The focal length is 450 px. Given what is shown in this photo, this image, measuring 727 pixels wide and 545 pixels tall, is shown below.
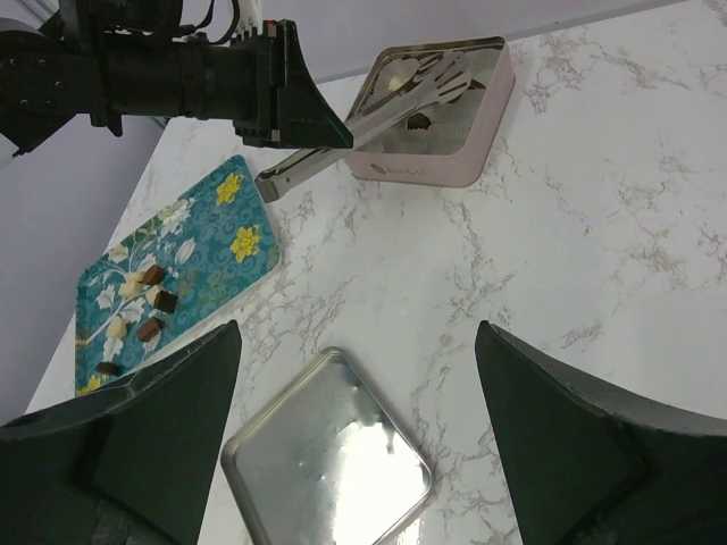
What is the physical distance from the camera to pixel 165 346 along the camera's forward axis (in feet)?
2.023

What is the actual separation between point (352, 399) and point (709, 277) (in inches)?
13.32

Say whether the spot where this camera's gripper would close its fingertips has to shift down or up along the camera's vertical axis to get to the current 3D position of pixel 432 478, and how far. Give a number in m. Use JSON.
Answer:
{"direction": "down", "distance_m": 0.160}

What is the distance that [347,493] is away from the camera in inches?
16.50

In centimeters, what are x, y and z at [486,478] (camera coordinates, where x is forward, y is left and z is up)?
(37.5, -10.6, -17.4)

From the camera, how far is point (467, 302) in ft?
1.486

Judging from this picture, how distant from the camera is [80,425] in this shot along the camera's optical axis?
0.069 meters

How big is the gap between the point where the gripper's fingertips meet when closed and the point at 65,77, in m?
0.269

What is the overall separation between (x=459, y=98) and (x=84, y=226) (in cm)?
73.1

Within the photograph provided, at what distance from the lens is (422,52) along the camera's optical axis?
0.593 metres

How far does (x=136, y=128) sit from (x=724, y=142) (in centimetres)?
98.2

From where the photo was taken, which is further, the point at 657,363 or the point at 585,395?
the point at 657,363

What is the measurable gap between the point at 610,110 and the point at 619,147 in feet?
0.170

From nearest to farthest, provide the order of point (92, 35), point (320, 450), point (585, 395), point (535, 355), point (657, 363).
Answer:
point (585, 395)
point (535, 355)
point (92, 35)
point (657, 363)
point (320, 450)

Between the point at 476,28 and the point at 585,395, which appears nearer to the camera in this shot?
the point at 585,395

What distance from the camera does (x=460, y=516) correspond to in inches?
14.61

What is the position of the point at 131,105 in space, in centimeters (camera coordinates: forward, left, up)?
(31.8, 16.7, 12.2)

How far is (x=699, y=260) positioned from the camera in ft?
1.234

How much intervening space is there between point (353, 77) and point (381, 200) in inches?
10.29

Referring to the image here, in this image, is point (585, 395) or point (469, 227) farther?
point (469, 227)

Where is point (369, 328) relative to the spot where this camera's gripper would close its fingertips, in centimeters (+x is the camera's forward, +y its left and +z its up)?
(34.1, -1.1, -4.0)

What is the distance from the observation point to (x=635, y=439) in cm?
6.2

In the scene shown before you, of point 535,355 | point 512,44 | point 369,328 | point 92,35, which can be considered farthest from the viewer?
point 512,44

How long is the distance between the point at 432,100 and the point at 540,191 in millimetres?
151

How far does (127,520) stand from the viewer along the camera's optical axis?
0.079 m

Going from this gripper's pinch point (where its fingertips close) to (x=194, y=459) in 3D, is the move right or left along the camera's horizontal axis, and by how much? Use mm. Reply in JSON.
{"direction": "left", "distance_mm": 40}

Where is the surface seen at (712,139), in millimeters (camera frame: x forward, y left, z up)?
(417, -333, 128)
